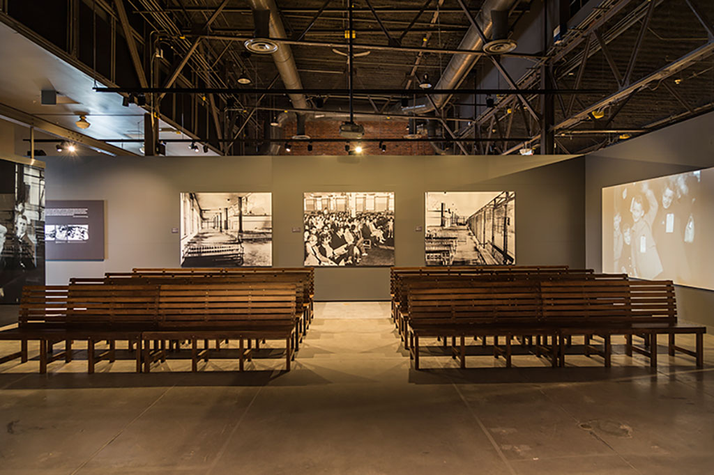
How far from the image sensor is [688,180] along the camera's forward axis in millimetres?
6590

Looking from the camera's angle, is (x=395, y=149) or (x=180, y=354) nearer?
(x=180, y=354)

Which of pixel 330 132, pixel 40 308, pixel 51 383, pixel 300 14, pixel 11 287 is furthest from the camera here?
pixel 330 132

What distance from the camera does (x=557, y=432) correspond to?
3076 millimetres

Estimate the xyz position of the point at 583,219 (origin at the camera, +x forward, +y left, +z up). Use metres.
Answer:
(9.78, -5.27, 0.43)

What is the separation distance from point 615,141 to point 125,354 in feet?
52.5

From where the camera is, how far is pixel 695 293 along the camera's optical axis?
659 cm

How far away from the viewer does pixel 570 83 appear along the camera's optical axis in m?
10.9

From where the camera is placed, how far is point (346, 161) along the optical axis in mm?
9688

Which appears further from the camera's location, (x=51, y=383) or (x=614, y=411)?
(x=51, y=383)

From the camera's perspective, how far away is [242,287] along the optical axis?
5.00 m

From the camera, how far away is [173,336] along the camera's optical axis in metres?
4.50

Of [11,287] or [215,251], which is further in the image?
[215,251]

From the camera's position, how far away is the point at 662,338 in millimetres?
6035

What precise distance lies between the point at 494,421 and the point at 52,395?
3941 mm

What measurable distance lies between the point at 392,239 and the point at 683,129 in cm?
563

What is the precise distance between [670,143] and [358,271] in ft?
20.7

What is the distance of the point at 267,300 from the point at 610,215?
7527 mm

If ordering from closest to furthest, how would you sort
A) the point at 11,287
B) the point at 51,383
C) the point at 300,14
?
the point at 51,383, the point at 11,287, the point at 300,14

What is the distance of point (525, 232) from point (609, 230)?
1661mm

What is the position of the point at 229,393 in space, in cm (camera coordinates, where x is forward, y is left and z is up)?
(389, 118, -145)

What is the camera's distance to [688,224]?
260 inches

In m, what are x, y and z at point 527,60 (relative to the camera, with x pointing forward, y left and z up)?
(10.14, -4.12, 4.28)
